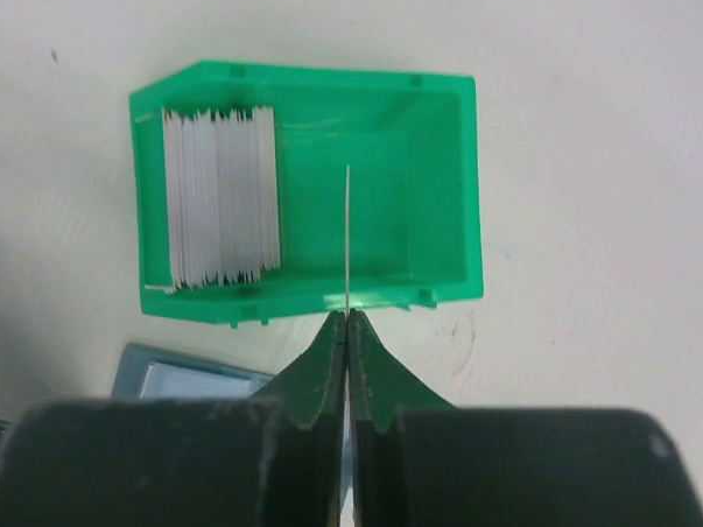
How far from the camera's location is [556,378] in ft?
1.145

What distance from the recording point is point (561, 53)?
342 mm

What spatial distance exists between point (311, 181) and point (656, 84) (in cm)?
29.7

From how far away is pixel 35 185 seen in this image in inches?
10.07

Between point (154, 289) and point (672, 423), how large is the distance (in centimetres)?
41.8

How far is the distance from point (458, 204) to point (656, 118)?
23.9 centimetres

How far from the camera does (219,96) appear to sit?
0.220 m

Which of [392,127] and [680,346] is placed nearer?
[392,127]

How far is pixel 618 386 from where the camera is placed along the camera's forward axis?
36.4cm

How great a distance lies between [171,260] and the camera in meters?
0.223

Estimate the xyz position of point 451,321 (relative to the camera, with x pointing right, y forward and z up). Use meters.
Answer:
(0.072, 0.326, -0.041)

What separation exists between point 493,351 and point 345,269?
13.0 centimetres

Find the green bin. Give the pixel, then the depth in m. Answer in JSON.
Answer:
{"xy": [443, 191], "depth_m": 0.264}

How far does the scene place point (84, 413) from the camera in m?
0.033

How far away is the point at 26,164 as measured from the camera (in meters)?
0.254

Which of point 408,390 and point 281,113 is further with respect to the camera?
point 281,113

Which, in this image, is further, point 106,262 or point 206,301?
point 106,262

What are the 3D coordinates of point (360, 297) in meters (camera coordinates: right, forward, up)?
(0.005, 0.222, -0.017)
